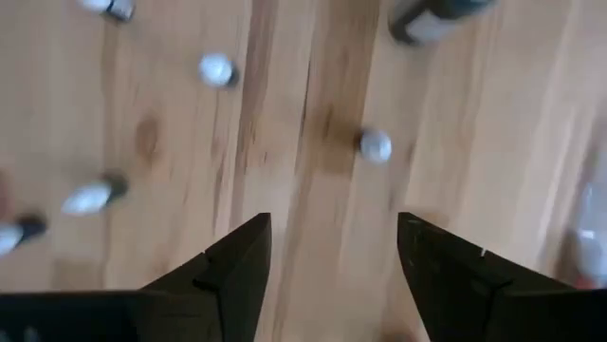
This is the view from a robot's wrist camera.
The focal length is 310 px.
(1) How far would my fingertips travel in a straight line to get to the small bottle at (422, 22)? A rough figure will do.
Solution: roughly 5 inches
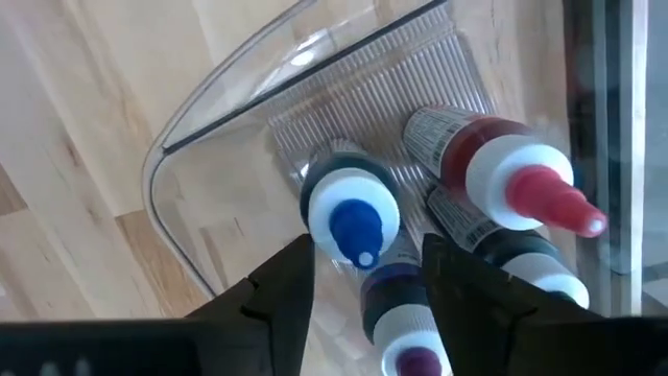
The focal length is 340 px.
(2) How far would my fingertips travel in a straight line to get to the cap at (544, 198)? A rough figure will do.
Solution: roughly 2 inches
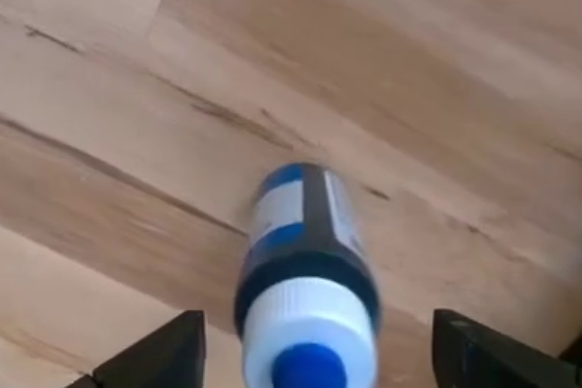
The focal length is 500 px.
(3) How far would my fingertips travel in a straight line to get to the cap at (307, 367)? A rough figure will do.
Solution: roughly 1 inch
